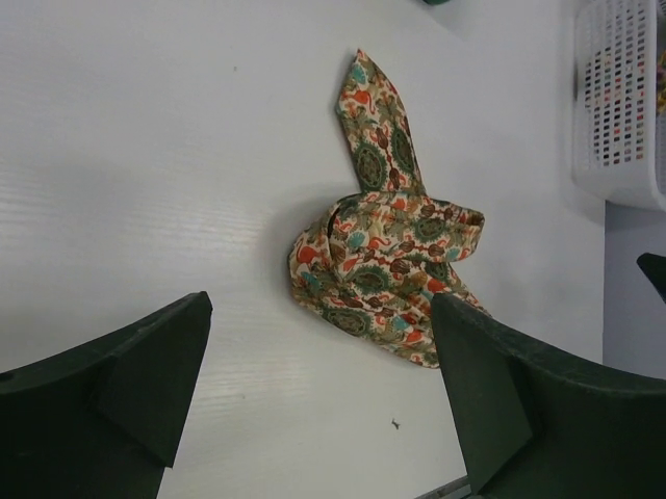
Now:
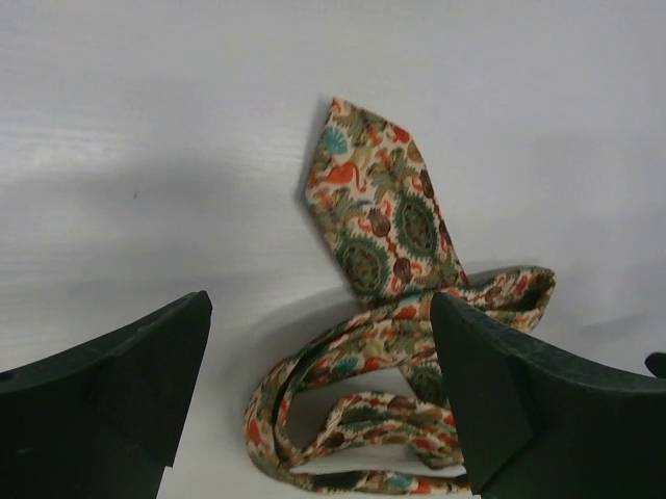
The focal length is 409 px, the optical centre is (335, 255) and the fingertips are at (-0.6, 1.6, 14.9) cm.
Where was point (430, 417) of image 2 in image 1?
[417, 281]
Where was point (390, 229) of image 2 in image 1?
[388, 145]
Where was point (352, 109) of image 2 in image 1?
[368, 59]
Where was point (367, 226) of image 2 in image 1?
[375, 137]
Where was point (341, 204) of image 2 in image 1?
[360, 117]
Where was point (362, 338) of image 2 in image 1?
[371, 215]
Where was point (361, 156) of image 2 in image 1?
[372, 90]
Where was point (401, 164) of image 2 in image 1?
[393, 106]
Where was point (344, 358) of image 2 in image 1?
[357, 231]
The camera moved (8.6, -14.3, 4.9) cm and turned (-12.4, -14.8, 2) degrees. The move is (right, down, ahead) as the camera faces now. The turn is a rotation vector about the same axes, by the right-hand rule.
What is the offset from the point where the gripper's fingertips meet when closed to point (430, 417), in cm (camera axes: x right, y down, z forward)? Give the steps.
Match in image 1: (417, 281)
Lens distortion: small
With the camera's turn undone = (417, 281) rotated by (12.4, 14.8, -2) degrees = (537, 185)
Disparity in y = 185 - 417 = -232 px
Pixels from centre = 185 - 255 = -70 px
Depth = (focal length * move down - pixels from centre * move ahead) / disparity = (409 * (-14.3) - (-70) * 4.9) / (-232) = (-5848.7 - (-343)) / (-232) = -5505.7 / (-232) = 23.7 cm
Right of the camera = (x - centre x) * depth / focal length = (430 - 335) * 23.7 / 409 = 5.5 cm
Down from the camera = (y - centre y) * depth / focal length = (417 - 255) * 23.7 / 409 = 9.4 cm
Offset = (right, down, depth) - fingertips = (5.5, 9.4, 23.7) - (-0.6, 1.6, 14.9) = (6.1, 7.8, 8.8) cm
Between the fingers? no
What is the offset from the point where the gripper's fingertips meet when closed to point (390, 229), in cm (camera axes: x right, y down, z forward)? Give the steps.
Match in image 1: (388, 145)
Lens distortion: small
With the camera's turn undone = (388, 145) rotated by (12.4, 14.8, -2) degrees = (506, 25)
Disparity in y = 25 - 229 = -204 px
Pixels from centre = 25 - 255 = -230 px
Depth = (focal length * move down - pixels from centre * move ahead) / disparity = (409 * (-14.3) - (-230) * 4.9) / (-204) = (-5848.7 - (-1127)) / (-204) = -4721.7 / (-204) = 23.1 cm
Right of the camera = (x - centre x) * depth / focal length = (390 - 335) * 23.1 / 409 = 3.1 cm
Down from the camera = (y - centre y) * depth / focal length = (229 - 255) * 23.1 / 409 = -1.5 cm
Offset = (right, down, depth) - fingertips = (3.1, -1.5, 23.1) - (-0.6, 1.6, 14.9) = (3.7, -3.1, 8.2) cm
Between the fingers? no
